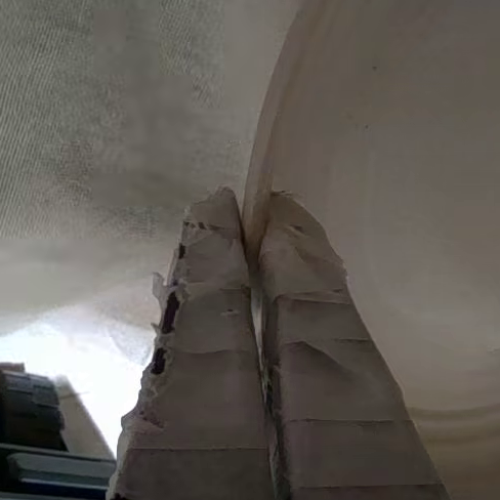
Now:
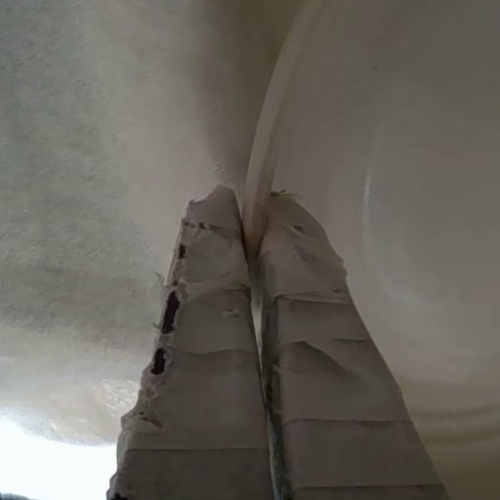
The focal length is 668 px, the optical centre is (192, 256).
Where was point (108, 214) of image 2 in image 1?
[212, 120]
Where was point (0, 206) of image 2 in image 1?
[116, 105]
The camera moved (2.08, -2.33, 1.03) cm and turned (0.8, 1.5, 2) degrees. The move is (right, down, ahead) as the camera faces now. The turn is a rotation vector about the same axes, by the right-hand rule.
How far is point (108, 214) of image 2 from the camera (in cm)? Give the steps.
Same point in image 1: (212, 120)
Lens distortion: small
Corrected for the turn = (212, 120) rotated by (-0.8, -1.5, -2) degrees = (190, 129)
Parallax in y = 129 - 214 = -85 px
Pixels from centre = 129 - 256 = -127 px
Depth = (focal length * move down - pixels from centre * move ahead) / parallax = (668 * (-2.33) - (-127) * 1.03) / (-85) = (-1556.44 - (-130.81)) / (-85) = -1425.63 / (-85) = 16.8 cm
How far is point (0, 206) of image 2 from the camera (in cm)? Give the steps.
Same point in image 1: (116, 105)
Lens distortion: small
Corrected for the turn = (116, 105) rotated by (-0.8, -1.5, -2) degrees = (93, 117)
Parallax in x = 93 - 0 = 93 px
Pixels from centre = 93 - 192 = -99 px
Depth = (focal length * move right - pixels from centre * move ahead) / parallax = (668 * 2.08 - (-99) * 1.03) / 93 = (1389.44 - (-101.97)) / 93 = 1491.41 / 93 = 16.0 cm
